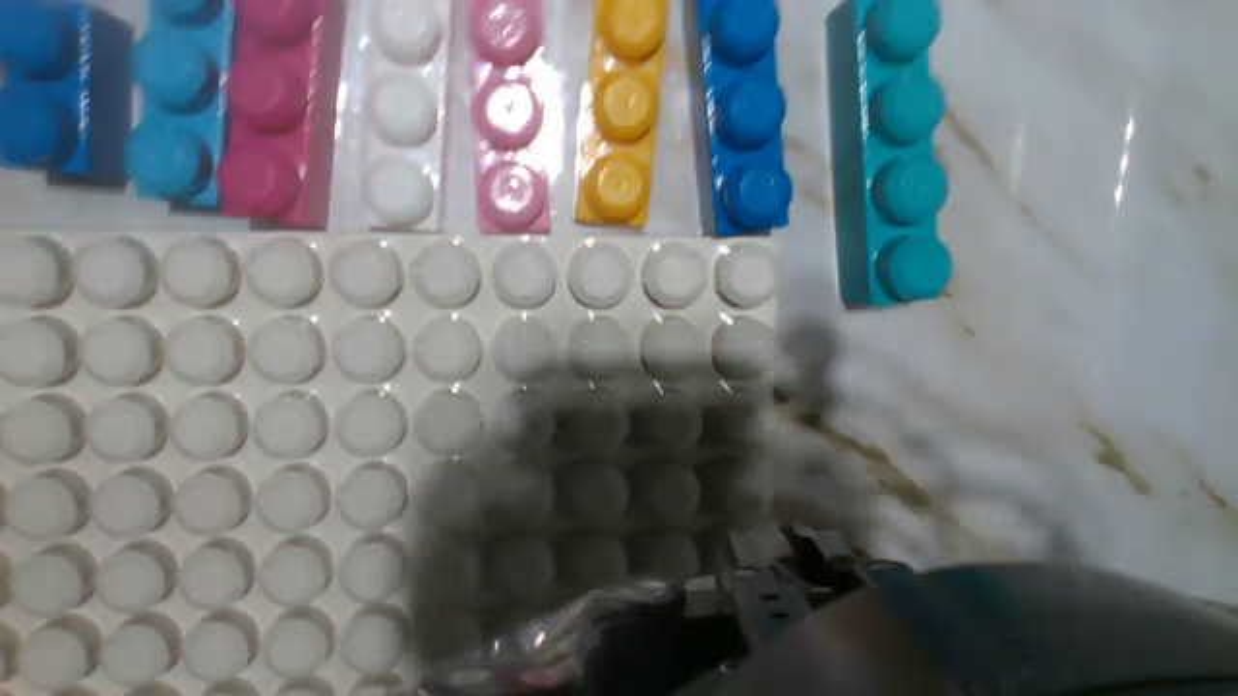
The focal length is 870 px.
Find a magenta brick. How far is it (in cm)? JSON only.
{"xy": [256, 151], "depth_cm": 32.5}
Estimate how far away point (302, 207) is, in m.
0.336
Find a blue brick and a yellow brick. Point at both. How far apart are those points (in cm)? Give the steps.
Blue brick: pixel (886, 103), depth ~ 34.9 cm
Yellow brick: pixel (616, 134), depth ~ 35.0 cm
Difference in the image plane ~ 10.8 cm
Depth difference = 35.0 - 34.9 = 0.1 cm
Distance = sqrt(difference in the image plane**2 + depth difference**2) = sqrt(10.8**2 + 0.1**2) = 10.8 cm
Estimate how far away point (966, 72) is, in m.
0.396
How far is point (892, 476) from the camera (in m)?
0.420
